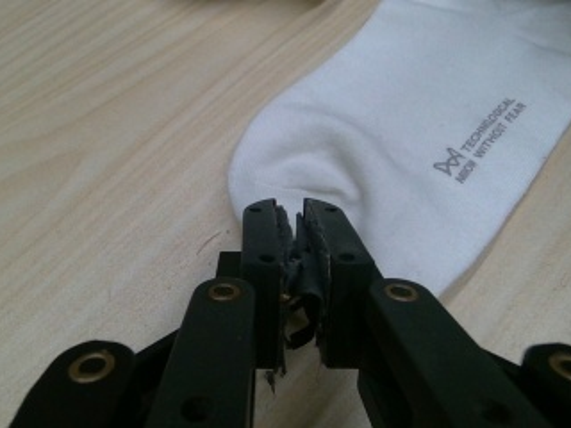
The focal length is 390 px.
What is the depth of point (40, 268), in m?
0.119
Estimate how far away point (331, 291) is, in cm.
7.5
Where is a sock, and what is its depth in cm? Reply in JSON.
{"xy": [414, 115], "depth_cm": 12.2}
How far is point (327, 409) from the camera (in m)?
0.097
